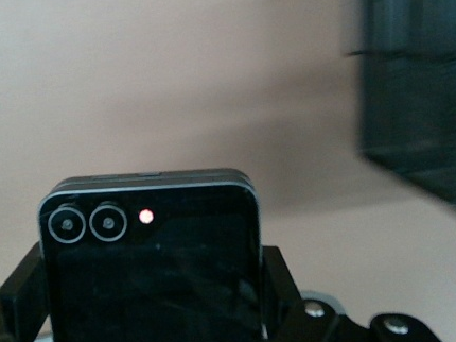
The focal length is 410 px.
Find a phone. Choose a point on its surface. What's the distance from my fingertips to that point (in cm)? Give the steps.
Where the fingertips would meet: at (161, 260), depth ≈ 16.4 cm
Phone: at (151, 255), depth ≈ 13.8 cm
Forward = object depth - fingertip depth = 13.8 - 16.4 = -2.6 cm
Right of the fingertips ≈ -0.2 cm
Down from the fingertips ≈ -1.1 cm
Straight-line distance = sqrt(forward^2 + right^2 + down^2) = sqrt((-2.6)^2 + (-0.2)^2 + (-1.1)^2) = 2.8 cm
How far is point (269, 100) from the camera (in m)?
0.390
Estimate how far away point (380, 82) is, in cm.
35.8
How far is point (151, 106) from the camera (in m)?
0.378
